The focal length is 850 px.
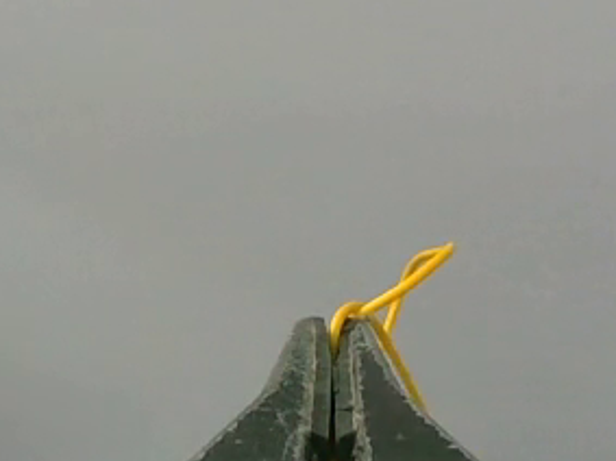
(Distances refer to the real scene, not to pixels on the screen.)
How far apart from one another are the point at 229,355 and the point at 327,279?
108 millimetres

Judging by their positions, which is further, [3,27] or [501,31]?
[501,31]

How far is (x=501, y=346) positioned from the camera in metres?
0.791

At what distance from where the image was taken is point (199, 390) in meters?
0.745

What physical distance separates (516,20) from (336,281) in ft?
0.910

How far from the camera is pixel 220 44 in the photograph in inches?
27.59

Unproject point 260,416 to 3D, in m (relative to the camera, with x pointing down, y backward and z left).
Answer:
(0.022, -0.101, 0.006)

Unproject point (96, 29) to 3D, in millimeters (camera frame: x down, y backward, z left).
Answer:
(-160, -685, 167)

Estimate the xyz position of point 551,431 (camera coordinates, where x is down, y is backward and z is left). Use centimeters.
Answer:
(19.7, -82.0, -23.9)

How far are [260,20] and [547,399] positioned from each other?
1.458 feet

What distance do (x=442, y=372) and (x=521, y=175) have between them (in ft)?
0.642

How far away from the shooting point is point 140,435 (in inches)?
29.28

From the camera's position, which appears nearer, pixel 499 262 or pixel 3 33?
pixel 3 33

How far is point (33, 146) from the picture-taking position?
69.4 cm

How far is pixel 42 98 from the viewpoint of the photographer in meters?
0.689

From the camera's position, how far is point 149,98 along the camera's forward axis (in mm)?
700

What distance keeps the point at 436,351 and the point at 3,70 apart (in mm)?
441

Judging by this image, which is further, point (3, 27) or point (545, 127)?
point (545, 127)

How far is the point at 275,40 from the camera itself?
2.317 feet

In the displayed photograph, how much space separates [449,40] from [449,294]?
8.91 inches

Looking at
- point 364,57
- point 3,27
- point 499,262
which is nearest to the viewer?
point 3,27

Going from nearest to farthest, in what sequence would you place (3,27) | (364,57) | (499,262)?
(3,27) → (364,57) → (499,262)

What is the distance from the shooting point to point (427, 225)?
29.75 inches
